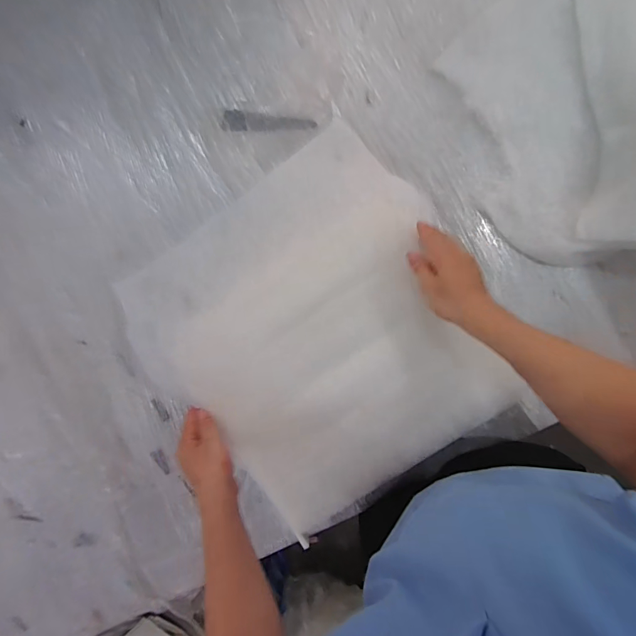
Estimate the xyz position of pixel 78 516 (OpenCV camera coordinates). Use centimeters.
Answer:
(-46.8, 38.9, 73.8)

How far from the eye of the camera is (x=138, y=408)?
27.58 inches

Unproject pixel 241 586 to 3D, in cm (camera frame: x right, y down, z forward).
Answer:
(-9.0, 31.7, 44.6)

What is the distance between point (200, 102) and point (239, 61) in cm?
9.1

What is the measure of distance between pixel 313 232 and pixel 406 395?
0.299 meters

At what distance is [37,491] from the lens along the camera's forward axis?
728 mm

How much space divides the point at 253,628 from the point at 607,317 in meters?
0.725

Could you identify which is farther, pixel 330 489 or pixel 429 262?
pixel 330 489

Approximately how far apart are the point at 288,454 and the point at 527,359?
395 mm

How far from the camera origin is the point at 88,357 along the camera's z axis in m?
0.687

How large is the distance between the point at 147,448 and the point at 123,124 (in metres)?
0.579

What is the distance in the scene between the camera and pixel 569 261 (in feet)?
2.086

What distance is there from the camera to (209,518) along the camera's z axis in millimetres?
473

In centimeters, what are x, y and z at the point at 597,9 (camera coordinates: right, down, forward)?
(41.9, -46.2, 56.5)

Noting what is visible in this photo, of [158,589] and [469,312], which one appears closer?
[469,312]

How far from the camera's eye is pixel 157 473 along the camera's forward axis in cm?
71.7

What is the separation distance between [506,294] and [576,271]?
12.4cm

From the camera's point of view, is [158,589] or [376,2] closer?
[376,2]

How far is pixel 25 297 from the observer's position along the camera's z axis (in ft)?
2.185

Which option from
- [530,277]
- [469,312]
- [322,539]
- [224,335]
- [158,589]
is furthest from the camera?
[322,539]

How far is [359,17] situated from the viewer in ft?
1.987

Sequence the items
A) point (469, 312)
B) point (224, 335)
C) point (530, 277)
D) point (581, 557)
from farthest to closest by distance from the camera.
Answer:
1. point (530, 277)
2. point (224, 335)
3. point (469, 312)
4. point (581, 557)

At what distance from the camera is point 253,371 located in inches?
23.74
